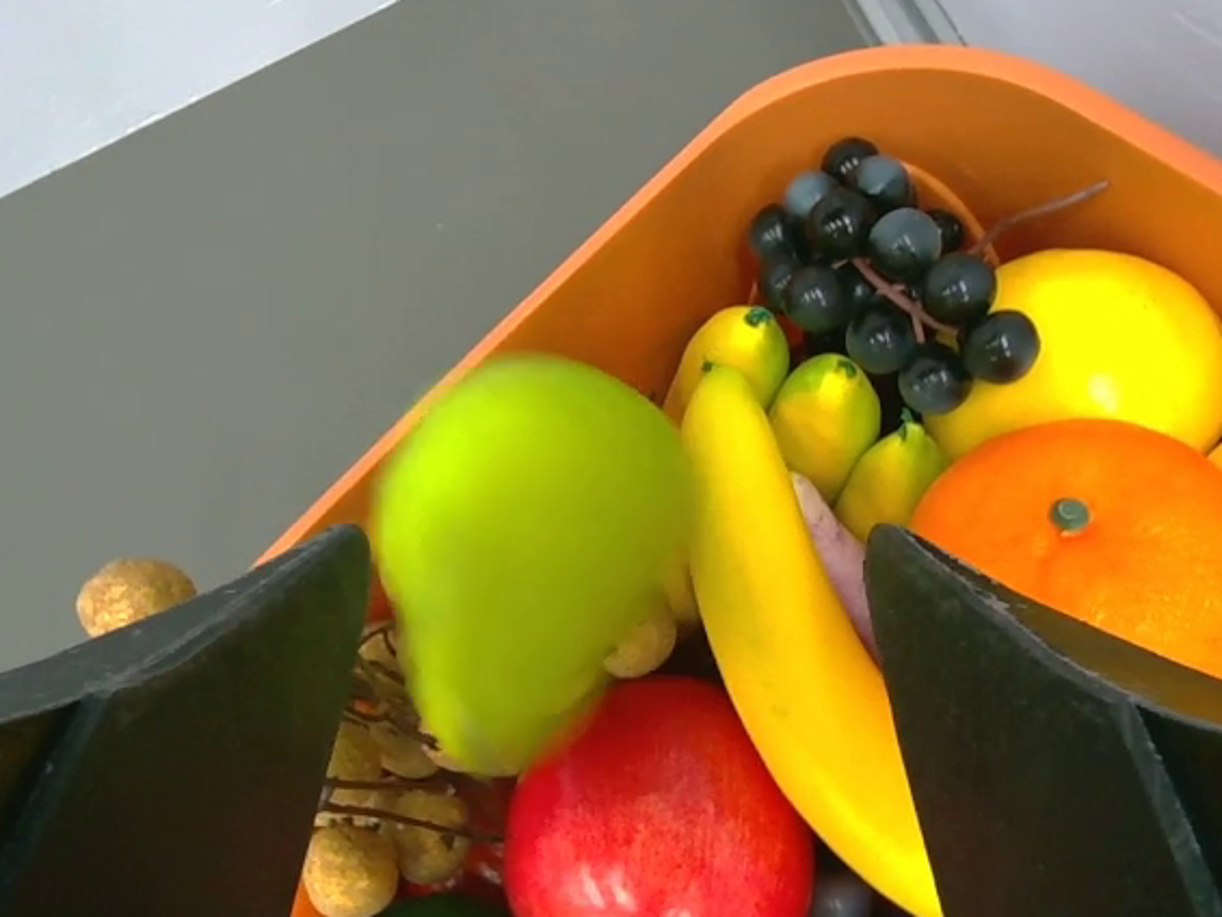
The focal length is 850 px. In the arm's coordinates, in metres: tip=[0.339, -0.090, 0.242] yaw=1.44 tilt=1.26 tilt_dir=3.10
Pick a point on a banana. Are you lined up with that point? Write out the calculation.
Banana: pixel (779, 636)
Going straight down, the gripper lands at: (695, 609)
Gap right in the picture ≈ 0.022 m
Gap up in the picture ≈ -0.008 m
Picture right, in the arm's axes = (cos(yaw), sin(yaw)) = (cos(1.44), sin(1.44)) = (0.130, 0.991)
Picture up, in the arm's axes = (-sin(yaw), cos(yaw)) = (-0.991, 0.130)
Move = gap right · picture right + gap up · picture up = 0.022 · (0.130, 0.991) + (-0.008) · (-0.991, 0.130) = (0.011, 0.021) m
Target = tip + move = (0.339, -0.090) + (0.011, 0.021) = (0.350, -0.069) m
Length of the move = √(0.011² + 0.021²) = 0.024 m
Lined up (within 0.02 m)? 0.024 ≥ 0.02, so no
